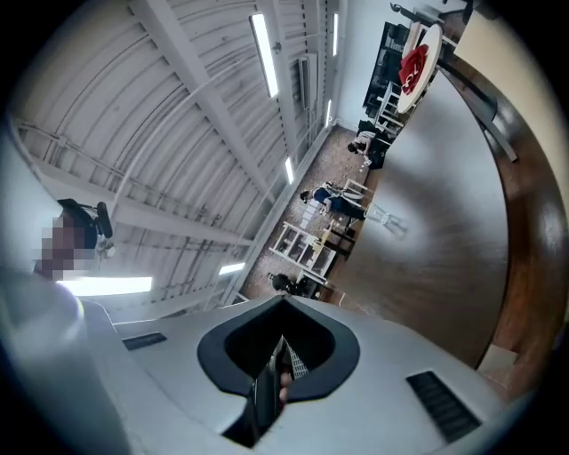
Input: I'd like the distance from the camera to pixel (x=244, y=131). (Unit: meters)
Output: 2.36
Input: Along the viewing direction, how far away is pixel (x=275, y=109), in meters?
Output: 2.68
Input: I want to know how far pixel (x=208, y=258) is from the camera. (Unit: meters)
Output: 3.37
